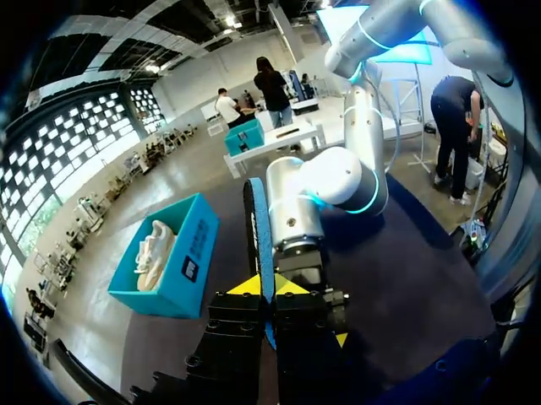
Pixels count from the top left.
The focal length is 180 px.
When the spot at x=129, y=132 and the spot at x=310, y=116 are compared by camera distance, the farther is the spot at x=129, y=132.
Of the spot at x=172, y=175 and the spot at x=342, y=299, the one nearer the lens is the spot at x=342, y=299.
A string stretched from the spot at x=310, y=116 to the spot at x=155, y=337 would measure 4.45m.
